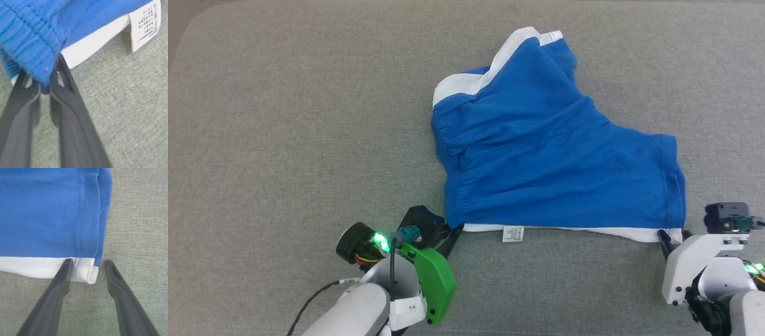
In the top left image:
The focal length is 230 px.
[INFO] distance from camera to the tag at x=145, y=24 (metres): 0.147
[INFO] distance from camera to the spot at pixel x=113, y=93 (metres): 0.147
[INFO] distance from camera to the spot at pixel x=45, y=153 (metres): 0.129
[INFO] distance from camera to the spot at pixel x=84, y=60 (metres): 0.142
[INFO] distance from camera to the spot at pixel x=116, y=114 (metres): 0.146
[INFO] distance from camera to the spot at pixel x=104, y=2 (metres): 0.133
